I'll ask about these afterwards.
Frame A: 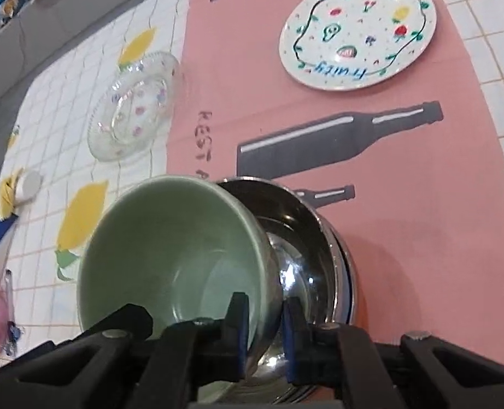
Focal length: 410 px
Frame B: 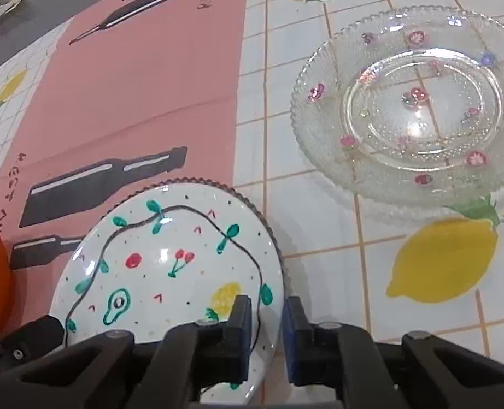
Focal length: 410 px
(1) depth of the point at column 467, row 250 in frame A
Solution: Looks like 22.2 centimetres.
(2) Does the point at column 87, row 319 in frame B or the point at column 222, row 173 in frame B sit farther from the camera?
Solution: Probably the point at column 222, row 173 in frame B.
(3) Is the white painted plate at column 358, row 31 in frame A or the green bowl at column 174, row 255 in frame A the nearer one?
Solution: The green bowl is in front.
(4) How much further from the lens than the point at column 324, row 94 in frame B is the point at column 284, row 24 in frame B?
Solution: The point at column 284, row 24 in frame B is 5.8 centimetres farther back.
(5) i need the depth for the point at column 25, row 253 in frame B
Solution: 28.4 centimetres or so.
